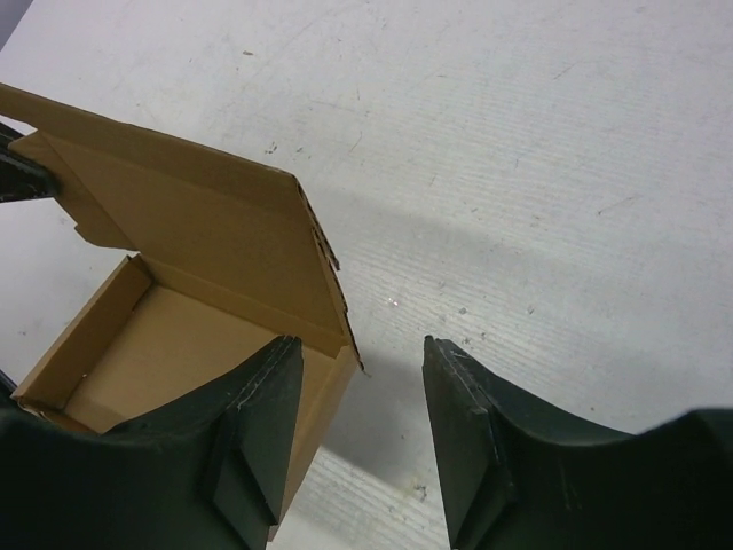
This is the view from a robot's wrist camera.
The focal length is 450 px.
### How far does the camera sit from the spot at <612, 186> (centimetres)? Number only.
25.7

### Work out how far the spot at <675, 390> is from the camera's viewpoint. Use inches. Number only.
8.6

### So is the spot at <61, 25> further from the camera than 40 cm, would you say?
Yes.

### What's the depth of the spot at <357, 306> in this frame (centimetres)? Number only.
28.9

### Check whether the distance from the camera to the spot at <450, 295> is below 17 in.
Yes.

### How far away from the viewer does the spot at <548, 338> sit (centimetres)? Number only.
24.4

